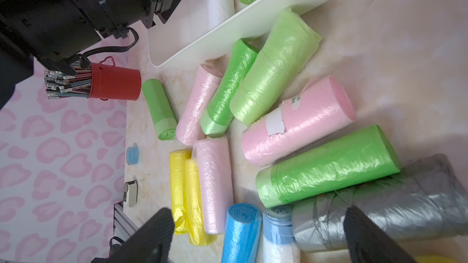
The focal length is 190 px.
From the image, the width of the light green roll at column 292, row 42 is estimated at 4.9 cm.
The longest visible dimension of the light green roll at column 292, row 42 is 13.2 cm.
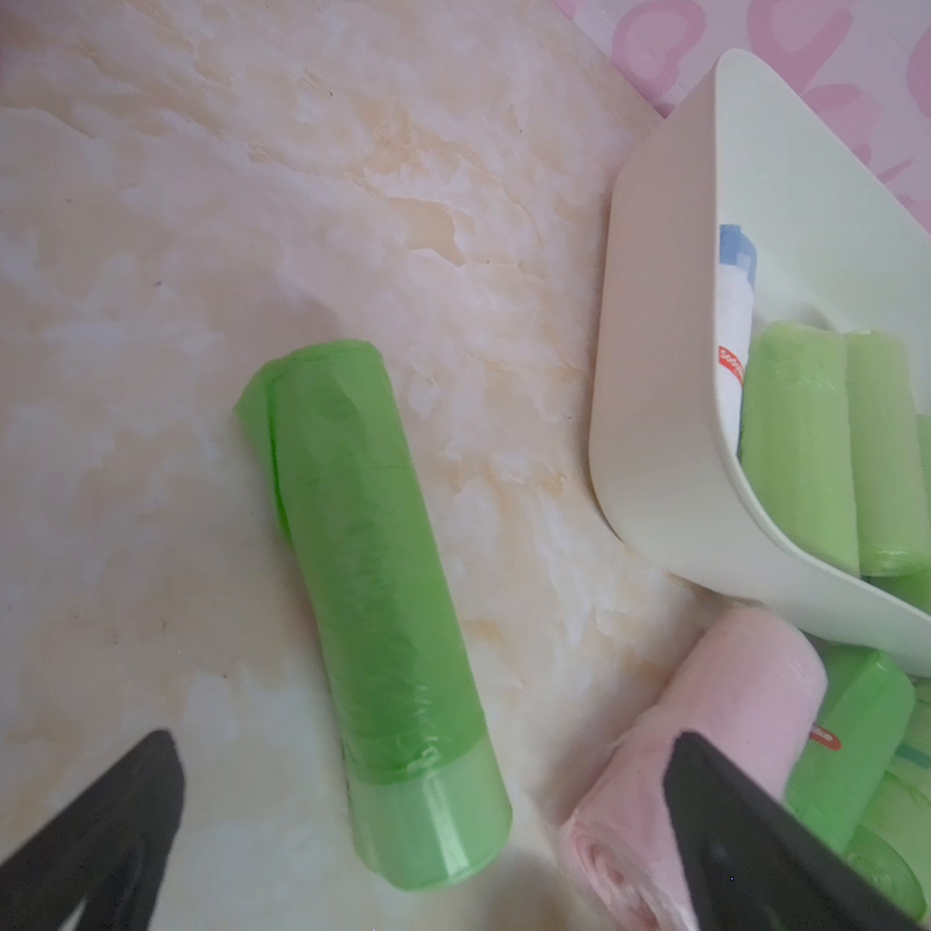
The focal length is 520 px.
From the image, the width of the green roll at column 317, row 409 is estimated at 4.0 cm.
